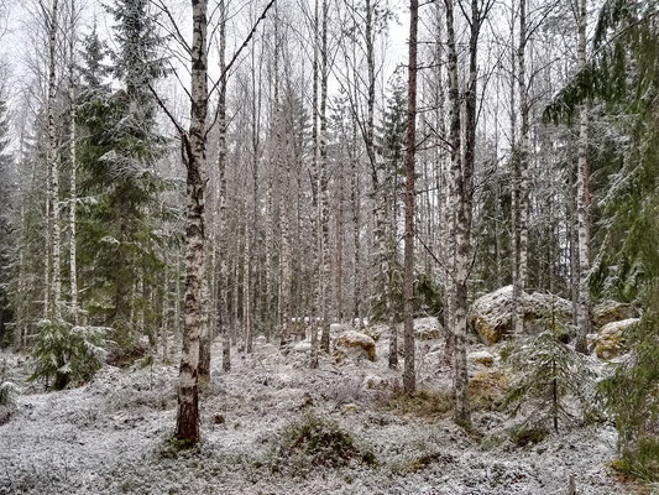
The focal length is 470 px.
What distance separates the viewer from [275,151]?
63.4 ft

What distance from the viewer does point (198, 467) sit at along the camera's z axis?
608 cm

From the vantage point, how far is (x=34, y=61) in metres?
17.2

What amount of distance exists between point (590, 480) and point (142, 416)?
7.22 metres

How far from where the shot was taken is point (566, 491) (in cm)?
508

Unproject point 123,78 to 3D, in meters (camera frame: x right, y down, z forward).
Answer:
(-7.01, -5.73, 15.93)

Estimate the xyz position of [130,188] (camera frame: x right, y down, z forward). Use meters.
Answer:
(-6.94, -2.05, 16.37)

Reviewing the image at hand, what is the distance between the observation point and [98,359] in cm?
1259

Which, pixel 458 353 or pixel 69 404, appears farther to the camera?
pixel 69 404

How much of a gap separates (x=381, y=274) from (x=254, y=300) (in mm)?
19452

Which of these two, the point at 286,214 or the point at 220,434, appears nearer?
the point at 220,434

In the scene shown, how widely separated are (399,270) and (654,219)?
943 centimetres

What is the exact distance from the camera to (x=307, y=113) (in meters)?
29.7

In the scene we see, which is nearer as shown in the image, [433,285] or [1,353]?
[433,285]

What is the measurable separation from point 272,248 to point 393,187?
365 inches

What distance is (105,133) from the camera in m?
16.0

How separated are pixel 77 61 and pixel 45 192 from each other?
7442mm

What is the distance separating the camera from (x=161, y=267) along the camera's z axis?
16.5 metres

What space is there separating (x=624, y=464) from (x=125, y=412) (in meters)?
8.17

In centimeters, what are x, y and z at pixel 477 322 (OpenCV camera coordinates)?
(517, 261, 1658)

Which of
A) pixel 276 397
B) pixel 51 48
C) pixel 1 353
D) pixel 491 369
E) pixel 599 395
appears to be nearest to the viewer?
pixel 599 395

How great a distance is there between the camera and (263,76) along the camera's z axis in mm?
18495

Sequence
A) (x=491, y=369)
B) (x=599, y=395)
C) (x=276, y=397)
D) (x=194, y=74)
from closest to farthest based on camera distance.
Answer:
(x=599, y=395) < (x=194, y=74) < (x=276, y=397) < (x=491, y=369)
